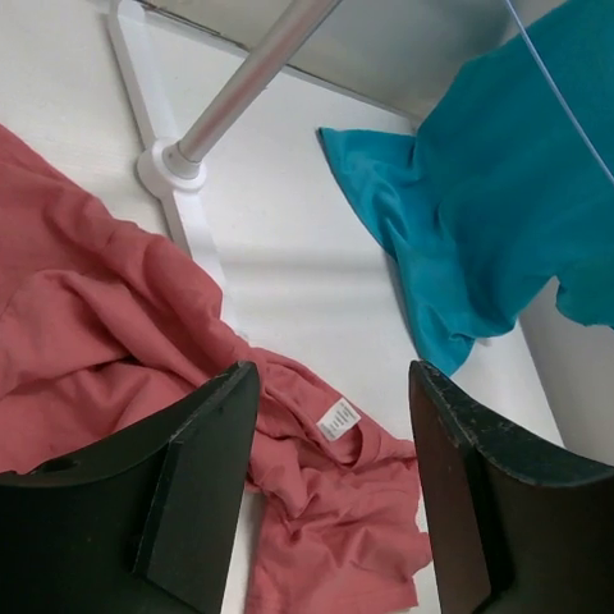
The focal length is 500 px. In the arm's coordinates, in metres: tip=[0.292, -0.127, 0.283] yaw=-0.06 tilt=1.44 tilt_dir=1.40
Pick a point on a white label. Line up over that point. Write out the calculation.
White label: pixel (342, 416)
Spot straight below the gripper: (77, 490)
Error right in the image ≈ 0.179 m
Error up in the image ≈ 0.074 m
Image right, in the arm's axes = (cos(yaw), sin(yaw)) = (cos(-0.06), sin(-0.06)) = (0.998, -0.060)
Image up, in the arm's axes = (-sin(yaw), cos(yaw)) = (0.060, 0.998)
Move = error right * image right + error up * image up = 0.179 * (0.998, -0.060) + 0.074 * (0.060, 0.998) = (0.183, 0.063) m
New position = tip + move = (0.292, -0.127) + (0.183, 0.063) = (0.475, -0.064) m
Distance to move = sqrt(0.183^2 + 0.063^2) = 0.194 m
Lined up before the move (within 0.02 m)? 0.194 >= 0.02, so no
